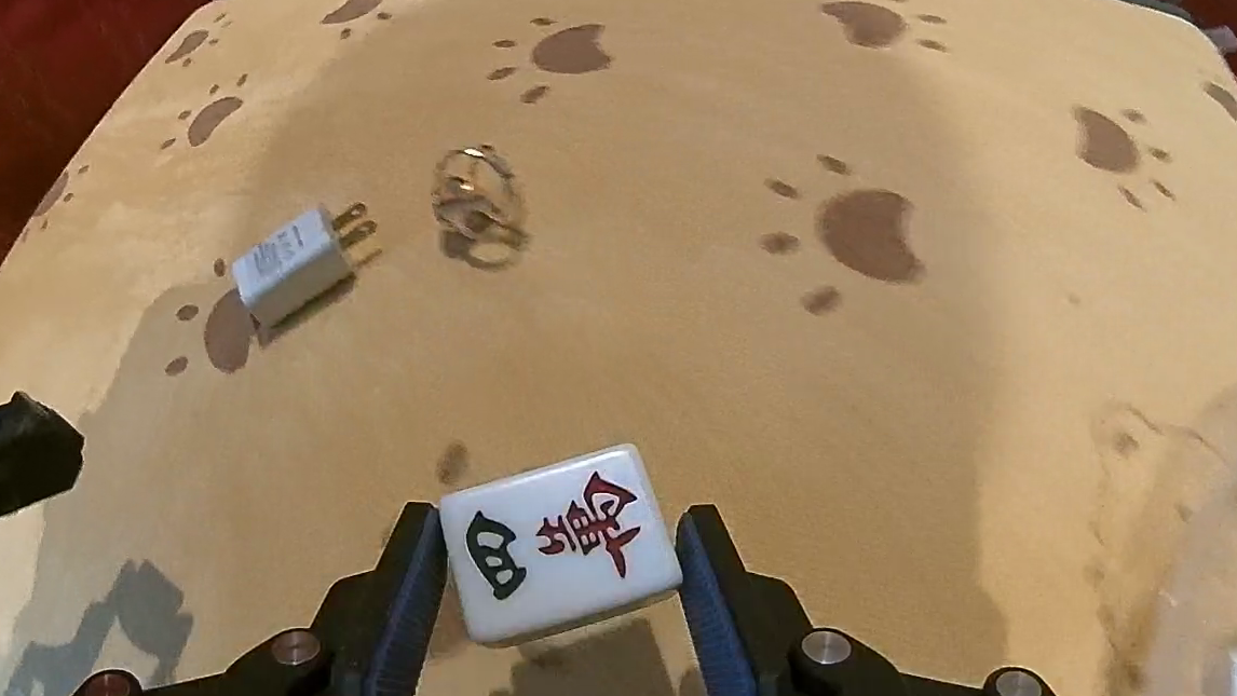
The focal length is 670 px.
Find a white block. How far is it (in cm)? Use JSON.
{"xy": [559, 545], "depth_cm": 11.3}
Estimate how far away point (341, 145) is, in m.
0.295
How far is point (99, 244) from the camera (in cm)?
31.0
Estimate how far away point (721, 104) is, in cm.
25.9
